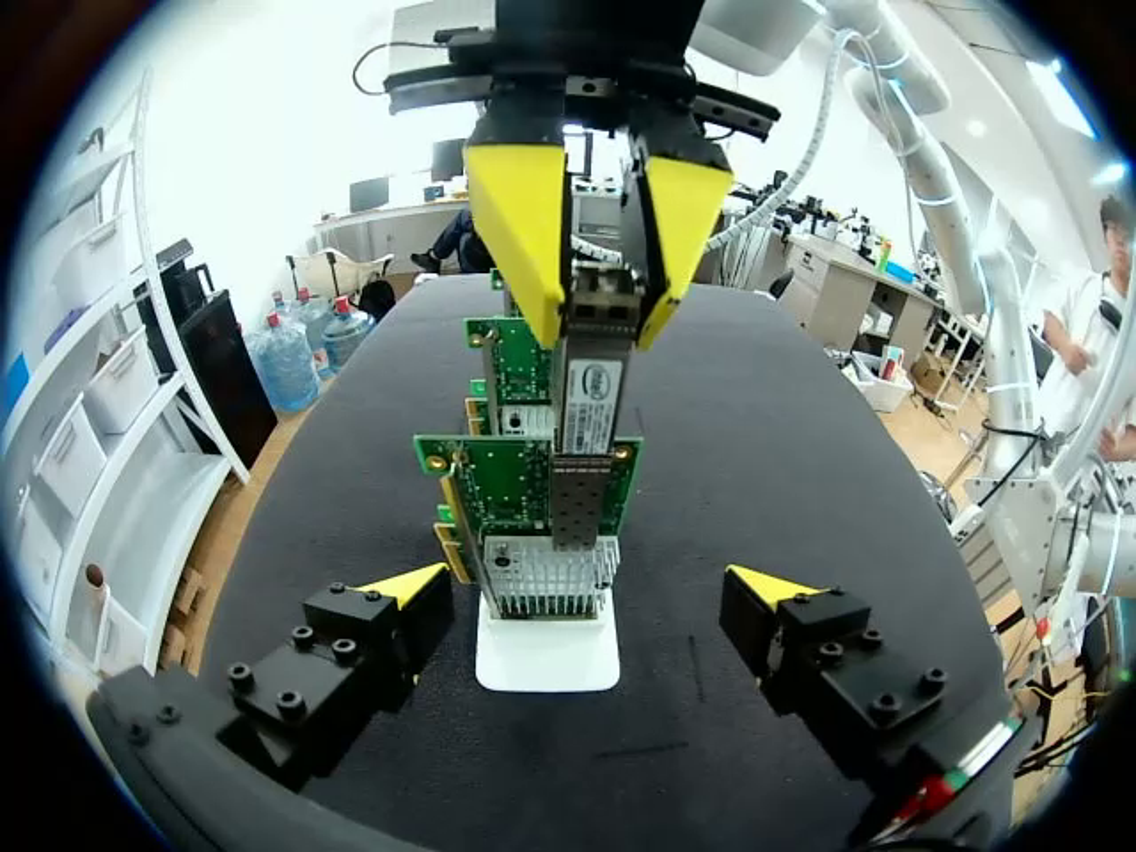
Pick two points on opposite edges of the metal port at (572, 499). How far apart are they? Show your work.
True span: about 1.4 cm
Edges: (551, 498), (602, 501)
Apparent span = sqrt((602 - 551)^2 + (501 - 498)^2) = 51 px
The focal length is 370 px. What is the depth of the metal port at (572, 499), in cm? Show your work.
Depth = focal length * true span / apparent span = 370 * 1.4 / 51 = 10.2 cm
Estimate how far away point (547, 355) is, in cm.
16.8
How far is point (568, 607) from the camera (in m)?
0.179
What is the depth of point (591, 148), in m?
2.159
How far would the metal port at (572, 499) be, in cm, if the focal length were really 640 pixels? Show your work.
Depth = focal length * true span / apparent span = 640 * 1.4 / 51 = 17.6 cm
